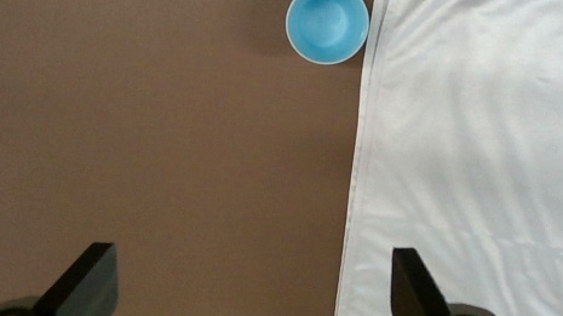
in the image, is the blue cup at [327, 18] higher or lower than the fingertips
higher

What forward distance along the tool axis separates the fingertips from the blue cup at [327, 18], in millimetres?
361 mm

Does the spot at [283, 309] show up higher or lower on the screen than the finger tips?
lower

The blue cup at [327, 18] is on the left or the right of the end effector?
right

